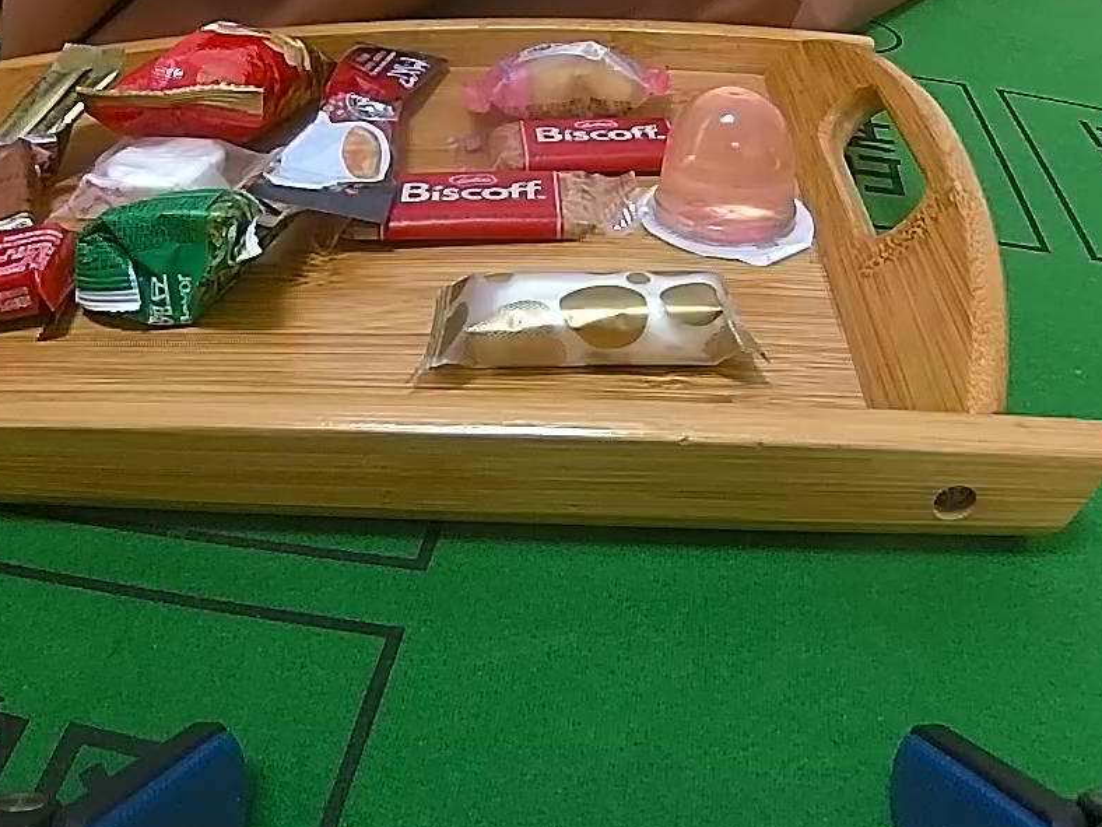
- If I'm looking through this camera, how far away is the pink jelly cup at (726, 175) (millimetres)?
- Roughly 256mm.
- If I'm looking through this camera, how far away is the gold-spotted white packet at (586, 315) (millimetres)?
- Roughly 212mm.
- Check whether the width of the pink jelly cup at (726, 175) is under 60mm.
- yes
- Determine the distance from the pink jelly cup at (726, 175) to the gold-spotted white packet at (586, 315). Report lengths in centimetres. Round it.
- The distance is about 7cm.
